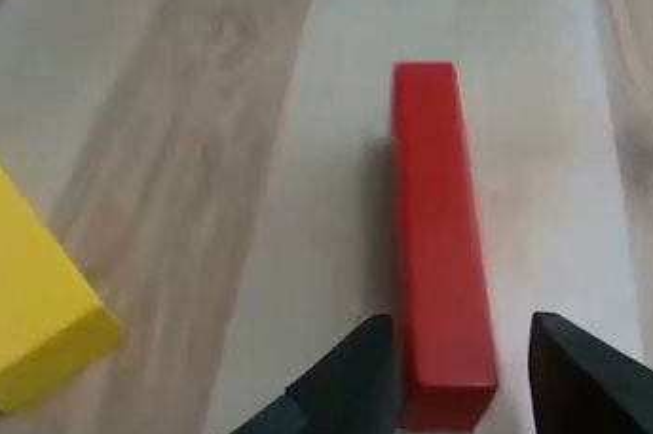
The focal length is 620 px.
**If the camera were centred on the long red block located at [448, 317] and should pan to centre the yellow bar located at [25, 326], which pan direction would be an error, left or right?**
Right.

**Sweeping the yellow bar farther from the long red block located at [448, 317]: fingers go on which side of the yellow bar, right or left, in the camera view?**
Right.

